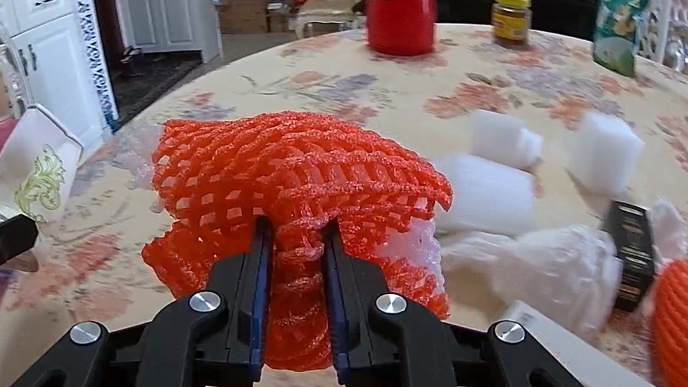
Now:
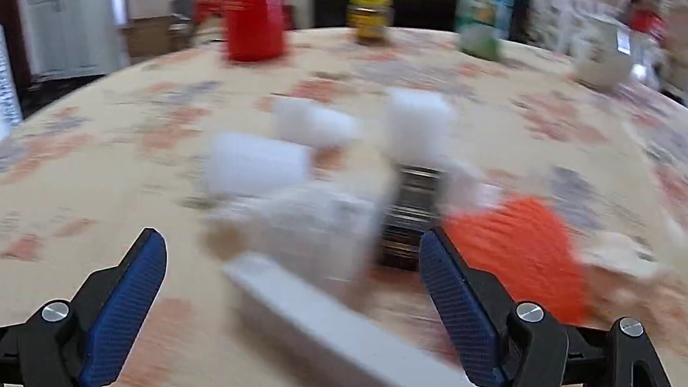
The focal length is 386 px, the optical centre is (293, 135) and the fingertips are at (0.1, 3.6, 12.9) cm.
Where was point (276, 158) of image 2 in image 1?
[508, 188]
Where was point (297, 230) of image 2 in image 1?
[564, 278]
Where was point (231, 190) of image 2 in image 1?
[466, 223]
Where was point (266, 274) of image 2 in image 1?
[537, 327]
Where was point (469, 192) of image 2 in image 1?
[674, 234]
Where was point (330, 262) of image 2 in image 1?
[586, 310]
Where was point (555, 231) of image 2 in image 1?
out of view
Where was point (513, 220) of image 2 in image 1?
out of view
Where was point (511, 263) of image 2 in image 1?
out of view
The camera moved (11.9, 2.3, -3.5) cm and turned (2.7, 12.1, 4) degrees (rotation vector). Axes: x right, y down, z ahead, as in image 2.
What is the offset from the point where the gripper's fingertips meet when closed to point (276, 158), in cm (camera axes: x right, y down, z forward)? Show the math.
In image 1: (508, 188)
Lens distortion: too large to triangulate
Estimated depth ≈ 30.7 cm
Right of the camera = (x - centre x) · depth / focal length = (276 - 293) · 30.7 / 386 = -1.4 cm
Down from the camera = (y - centre y) · depth / focal length = (158 - 135) · 30.7 / 386 = 1.8 cm
From the fingertips = (right, down, depth) - fingertips = (-1.4, 1.8, 30.7) - (0.1, 3.6, 12.9) = (-1.5, -1.8, 17.8) cm
Between the fingers? no
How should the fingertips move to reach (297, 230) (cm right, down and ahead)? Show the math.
In image 1: (564, 278)
Lens distortion: too large to triangulate
Estimated depth ≈ 22.9 cm
Right of the camera = (x - centre x) · depth / focal length = (297 - 293) · 22.9 / 386 = 0.2 cm
Down from the camera = (y - centre y) · depth / focal length = (230 - 135) · 22.9 / 386 = 5.6 cm
From the fingertips = (right, down, depth) - fingertips = (0.2, 5.6, 22.9) - (0.1, 3.6, 12.9) = (0.1, 2.0, 10.0) cm
Between the fingers? no
